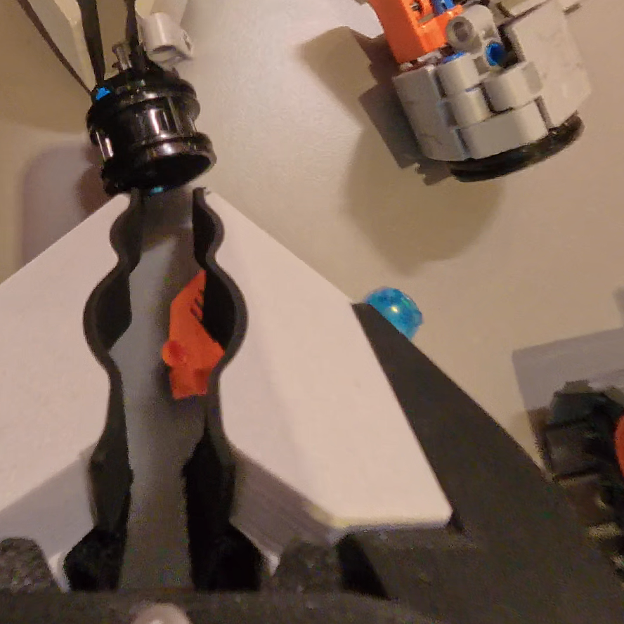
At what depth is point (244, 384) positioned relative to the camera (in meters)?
0.081

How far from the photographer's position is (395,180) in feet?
0.572

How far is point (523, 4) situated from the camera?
0.600ft

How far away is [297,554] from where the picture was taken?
0.064 m

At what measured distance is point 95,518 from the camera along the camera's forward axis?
0.241 feet

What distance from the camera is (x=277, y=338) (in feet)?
0.296

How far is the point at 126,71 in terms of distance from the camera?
129 millimetres

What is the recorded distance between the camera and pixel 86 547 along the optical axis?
0.480ft
